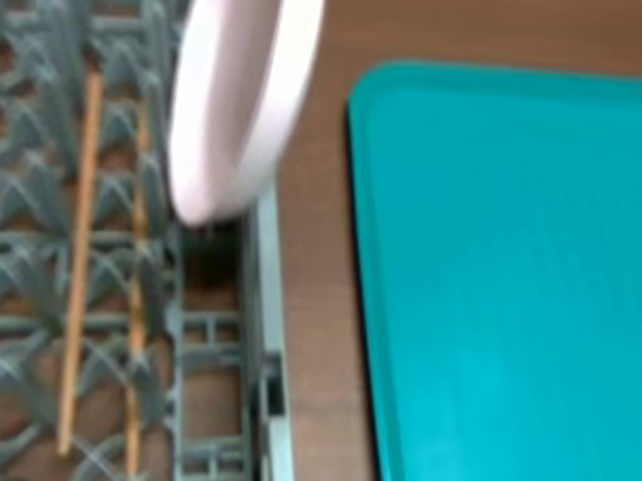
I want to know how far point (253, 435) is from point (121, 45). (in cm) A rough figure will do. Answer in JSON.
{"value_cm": 27}

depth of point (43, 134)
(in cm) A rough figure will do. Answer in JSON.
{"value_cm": 44}

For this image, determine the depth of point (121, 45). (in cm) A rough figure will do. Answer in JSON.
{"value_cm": 46}

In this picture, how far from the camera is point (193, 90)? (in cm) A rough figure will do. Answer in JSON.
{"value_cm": 42}

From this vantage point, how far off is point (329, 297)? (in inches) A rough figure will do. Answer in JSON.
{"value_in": 17}

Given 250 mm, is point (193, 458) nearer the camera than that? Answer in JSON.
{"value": false}

